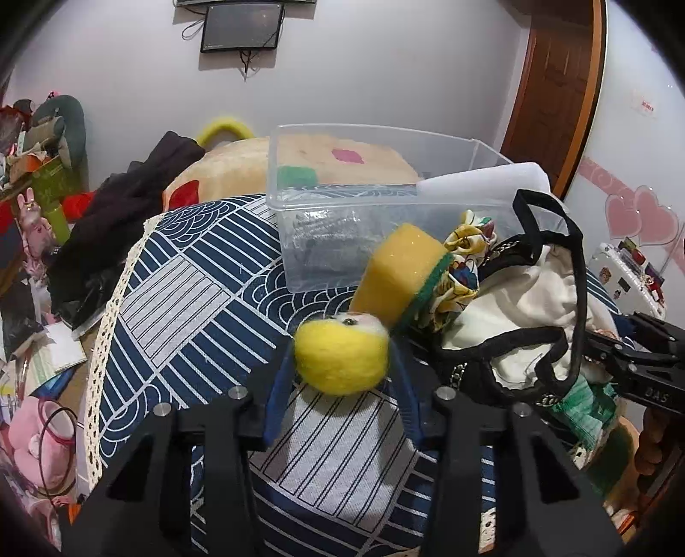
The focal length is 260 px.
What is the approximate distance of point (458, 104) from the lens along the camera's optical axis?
4.873ft

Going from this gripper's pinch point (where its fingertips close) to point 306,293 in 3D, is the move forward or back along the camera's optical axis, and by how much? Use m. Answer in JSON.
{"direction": "forward", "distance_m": 0.046}

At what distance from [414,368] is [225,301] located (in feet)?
0.420

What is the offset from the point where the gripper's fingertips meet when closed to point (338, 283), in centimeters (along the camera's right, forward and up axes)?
(-0.3, 4.6, 3.0)

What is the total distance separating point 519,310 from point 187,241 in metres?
0.260

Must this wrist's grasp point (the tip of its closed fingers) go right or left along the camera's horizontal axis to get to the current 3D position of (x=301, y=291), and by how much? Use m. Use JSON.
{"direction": "left", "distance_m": 0.027}

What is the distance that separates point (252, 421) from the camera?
0.217ft

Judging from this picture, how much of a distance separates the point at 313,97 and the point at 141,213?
117.7 centimetres

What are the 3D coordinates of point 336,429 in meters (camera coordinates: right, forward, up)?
(-0.003, 0.117, -0.077)

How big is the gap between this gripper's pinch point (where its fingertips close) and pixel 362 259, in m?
0.056

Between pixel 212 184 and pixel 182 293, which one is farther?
pixel 212 184

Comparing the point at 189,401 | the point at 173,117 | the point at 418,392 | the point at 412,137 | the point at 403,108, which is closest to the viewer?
the point at 418,392

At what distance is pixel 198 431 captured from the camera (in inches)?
2.39

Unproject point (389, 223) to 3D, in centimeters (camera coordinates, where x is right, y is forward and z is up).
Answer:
(2.6, 14.2, 2.9)

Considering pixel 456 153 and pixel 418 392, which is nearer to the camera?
pixel 418 392

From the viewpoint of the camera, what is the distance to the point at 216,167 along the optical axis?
475 millimetres

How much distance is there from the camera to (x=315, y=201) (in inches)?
4.90

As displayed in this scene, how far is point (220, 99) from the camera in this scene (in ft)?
3.446

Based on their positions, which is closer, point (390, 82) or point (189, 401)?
point (189, 401)

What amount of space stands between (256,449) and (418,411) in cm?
5.0

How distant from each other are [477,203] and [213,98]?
1472mm

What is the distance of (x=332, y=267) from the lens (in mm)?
162

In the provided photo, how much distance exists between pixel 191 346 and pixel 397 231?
0.135 metres

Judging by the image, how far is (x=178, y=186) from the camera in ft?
1.525

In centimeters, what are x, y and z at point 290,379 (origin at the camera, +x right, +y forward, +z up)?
(-2.1, 9.9, -4.1)

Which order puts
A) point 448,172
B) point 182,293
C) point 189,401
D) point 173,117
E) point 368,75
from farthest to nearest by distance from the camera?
point 368,75 → point 173,117 → point 448,172 → point 182,293 → point 189,401

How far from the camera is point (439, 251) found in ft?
0.385
